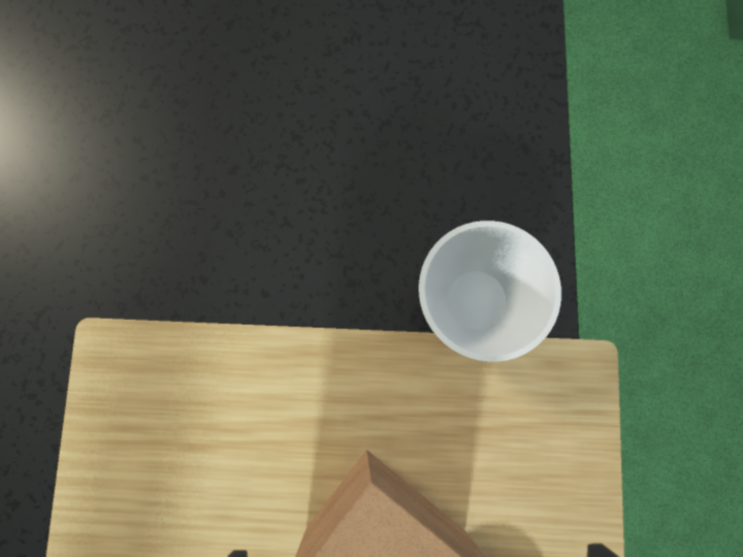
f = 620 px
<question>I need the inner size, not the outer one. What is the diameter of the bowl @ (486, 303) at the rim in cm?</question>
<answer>About 10 centimetres.</answer>
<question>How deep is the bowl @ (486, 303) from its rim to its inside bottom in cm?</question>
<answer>About 6 centimetres.</answer>
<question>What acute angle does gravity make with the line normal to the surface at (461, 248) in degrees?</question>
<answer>About 66°.</answer>
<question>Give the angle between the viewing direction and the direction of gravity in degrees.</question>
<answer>About 11°.</answer>
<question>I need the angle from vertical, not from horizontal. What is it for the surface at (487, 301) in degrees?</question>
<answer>About 90°.</answer>
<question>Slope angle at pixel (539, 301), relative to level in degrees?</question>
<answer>About 67°.</answer>
